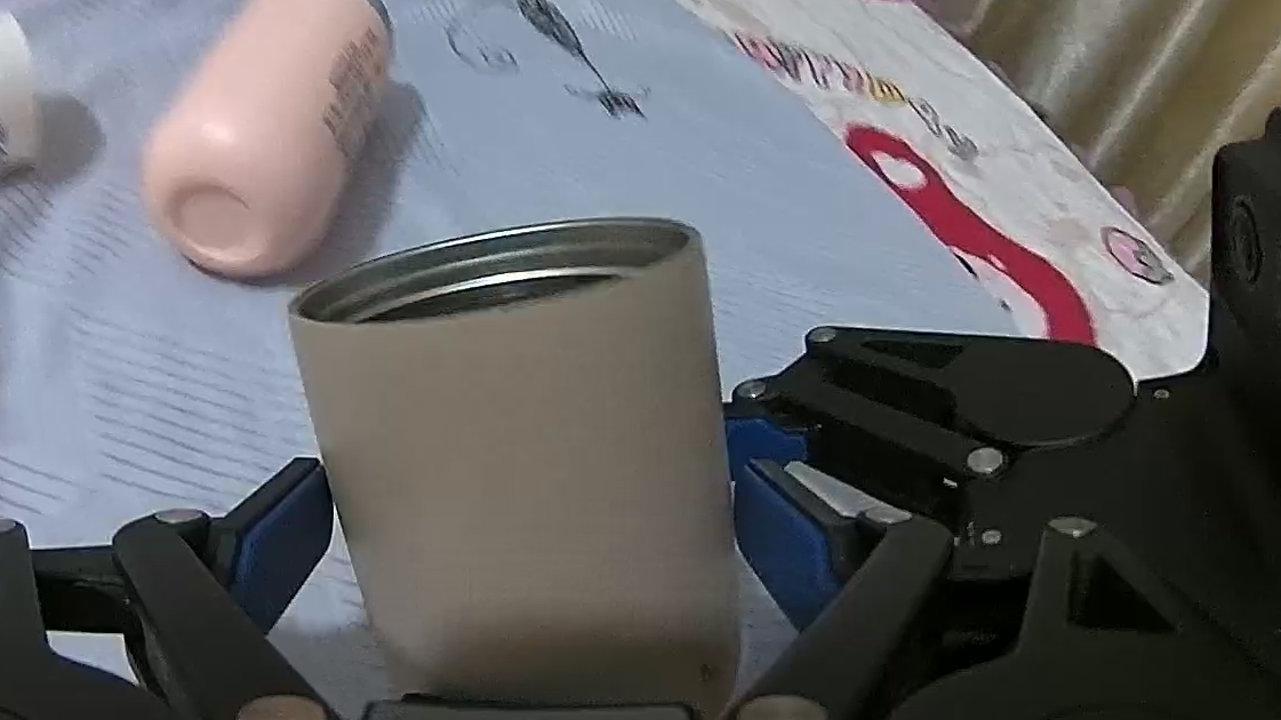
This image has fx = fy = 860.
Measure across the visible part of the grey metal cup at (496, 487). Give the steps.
True span ≈ 6.1 cm
Opposite edges: (337, 507), (725, 459)
Span in the image = sqrt((725 - 337)^2 + (507 - 459)^2) = 391 px
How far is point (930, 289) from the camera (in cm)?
37.8
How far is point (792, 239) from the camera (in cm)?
36.8
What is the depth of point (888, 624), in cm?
7.2
